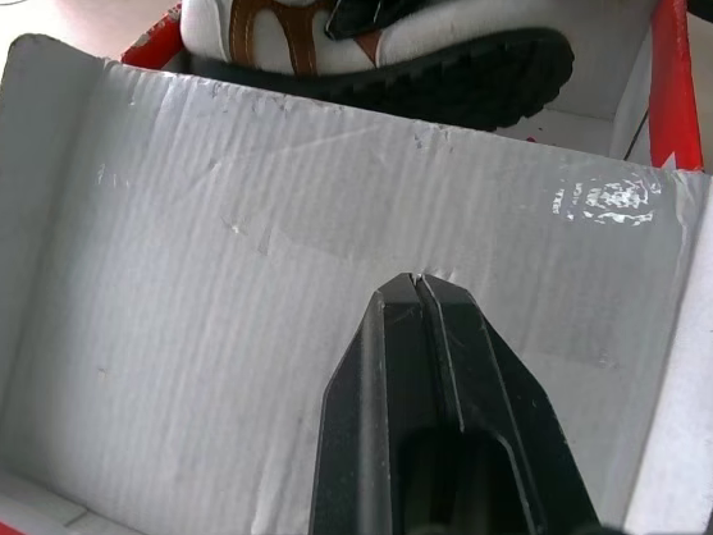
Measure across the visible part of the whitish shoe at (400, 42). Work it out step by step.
Physical size ≈ 13.4 cm
Edge pixels: (183, 2), (569, 73)
Apparent size = √((569 - 183)² + (73 - 2)²) = 392 px
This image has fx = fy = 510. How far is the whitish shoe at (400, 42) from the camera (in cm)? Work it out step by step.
Distance from the camera = focal length × physical size / apparent size = 510 × 13.4 / 392 = 17.4 cm
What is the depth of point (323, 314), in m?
0.121
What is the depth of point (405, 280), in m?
0.102
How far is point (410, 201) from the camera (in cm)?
12.3
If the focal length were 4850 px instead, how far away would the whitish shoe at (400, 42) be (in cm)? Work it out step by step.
Distance from the camera = focal length × physical size / apparent size = 4850 × 13.4 / 392 = 165.8 cm
